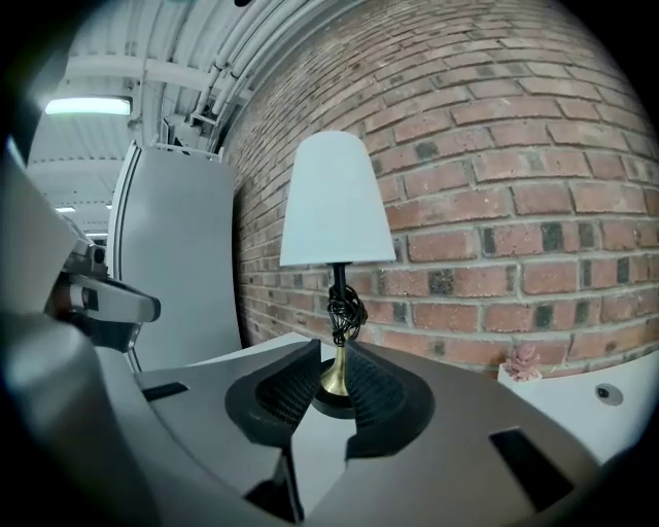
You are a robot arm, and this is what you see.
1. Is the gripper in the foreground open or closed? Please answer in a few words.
The gripper is open.
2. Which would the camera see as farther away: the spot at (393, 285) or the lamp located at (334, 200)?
The spot at (393, 285)
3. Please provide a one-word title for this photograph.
Lamp
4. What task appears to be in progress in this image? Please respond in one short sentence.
The gripper appears to be approaching a table lamp, possibly to grasp it.
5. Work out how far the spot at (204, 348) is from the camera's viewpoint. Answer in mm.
~534 millimetres
